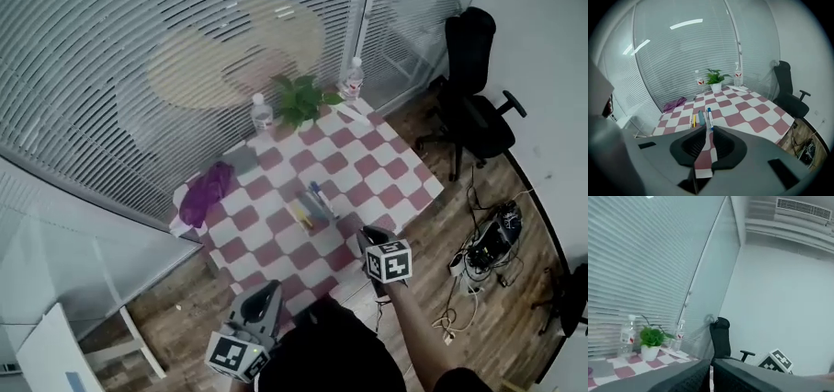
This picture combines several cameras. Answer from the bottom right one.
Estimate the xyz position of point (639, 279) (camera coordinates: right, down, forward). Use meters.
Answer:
(-0.357, -0.079, 0.546)

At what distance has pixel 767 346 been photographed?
190.2 cm

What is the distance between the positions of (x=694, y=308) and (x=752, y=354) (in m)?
1.44

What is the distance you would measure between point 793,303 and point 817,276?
77.1 centimetres

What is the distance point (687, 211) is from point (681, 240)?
20.1cm

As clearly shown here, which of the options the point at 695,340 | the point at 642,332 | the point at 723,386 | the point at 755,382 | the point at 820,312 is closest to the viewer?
the point at 755,382

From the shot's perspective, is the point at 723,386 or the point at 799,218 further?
the point at 799,218

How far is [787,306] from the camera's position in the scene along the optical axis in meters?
1.92

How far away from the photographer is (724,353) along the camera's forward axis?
5.990ft

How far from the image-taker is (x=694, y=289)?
107.7 centimetres

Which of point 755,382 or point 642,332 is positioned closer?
point 755,382

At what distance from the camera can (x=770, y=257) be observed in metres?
2.11

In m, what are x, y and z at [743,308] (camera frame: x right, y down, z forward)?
(0.595, 0.255, 2.103)

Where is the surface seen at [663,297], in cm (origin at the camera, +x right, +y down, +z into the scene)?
(-30.8, 2.3, 73.8)

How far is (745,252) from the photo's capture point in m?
2.24

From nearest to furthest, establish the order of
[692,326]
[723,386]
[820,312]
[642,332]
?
1. [723,386]
2. [642,332]
3. [692,326]
4. [820,312]

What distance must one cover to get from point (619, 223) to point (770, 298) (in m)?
2.21

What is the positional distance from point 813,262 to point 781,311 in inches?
48.22

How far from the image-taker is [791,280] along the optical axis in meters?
1.96

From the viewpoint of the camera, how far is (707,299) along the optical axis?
1.44m

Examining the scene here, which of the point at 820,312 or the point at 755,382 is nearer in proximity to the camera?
the point at 755,382

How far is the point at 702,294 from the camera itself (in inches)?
49.19

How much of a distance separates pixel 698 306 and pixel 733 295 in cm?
108.1
